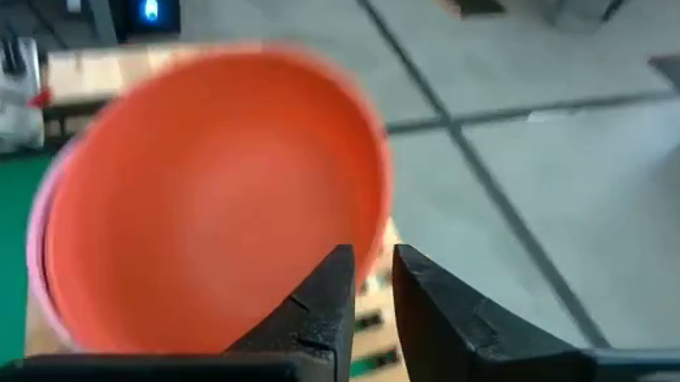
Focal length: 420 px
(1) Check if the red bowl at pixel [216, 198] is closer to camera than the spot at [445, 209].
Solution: yes
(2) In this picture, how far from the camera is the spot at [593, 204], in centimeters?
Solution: 185.3 centimeters or so.
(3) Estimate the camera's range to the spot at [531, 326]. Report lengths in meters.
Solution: Estimated at 0.067 meters.
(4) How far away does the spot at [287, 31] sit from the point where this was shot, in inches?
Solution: I'd estimate 85.5 inches.
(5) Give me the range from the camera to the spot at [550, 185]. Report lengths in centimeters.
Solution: 187.3 centimeters, roughly.
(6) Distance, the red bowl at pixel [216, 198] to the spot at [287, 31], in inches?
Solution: roughly 83.5 inches
